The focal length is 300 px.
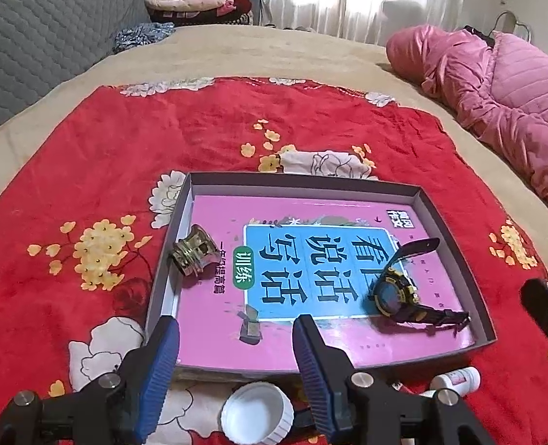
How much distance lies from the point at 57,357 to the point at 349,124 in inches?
22.55

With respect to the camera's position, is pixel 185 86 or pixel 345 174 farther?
pixel 185 86

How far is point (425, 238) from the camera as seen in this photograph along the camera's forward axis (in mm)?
335

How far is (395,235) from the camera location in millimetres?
333

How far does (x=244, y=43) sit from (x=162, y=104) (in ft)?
2.434

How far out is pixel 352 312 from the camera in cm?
25.2

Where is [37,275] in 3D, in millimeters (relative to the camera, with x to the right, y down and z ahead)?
(-241, 51, 233)

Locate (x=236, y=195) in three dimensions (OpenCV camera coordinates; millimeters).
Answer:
(-44, -32, 350)

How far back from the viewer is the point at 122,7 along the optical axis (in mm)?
1028

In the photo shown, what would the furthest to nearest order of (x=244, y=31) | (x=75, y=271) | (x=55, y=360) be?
1. (x=244, y=31)
2. (x=75, y=271)
3. (x=55, y=360)

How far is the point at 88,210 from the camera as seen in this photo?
0.983 ft

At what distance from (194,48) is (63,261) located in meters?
0.975

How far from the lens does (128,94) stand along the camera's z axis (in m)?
0.555

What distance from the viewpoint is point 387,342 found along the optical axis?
23.4 cm

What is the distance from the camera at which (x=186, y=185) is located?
12.63 inches

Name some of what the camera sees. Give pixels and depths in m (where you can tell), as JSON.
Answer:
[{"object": "red blanket", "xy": [47, 319], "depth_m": 0.196}, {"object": "pink quilt", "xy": [534, 119]}, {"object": "beige bed", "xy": [12, 139], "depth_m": 0.424}]

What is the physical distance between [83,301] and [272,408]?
191 millimetres

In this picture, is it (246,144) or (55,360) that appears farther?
(246,144)
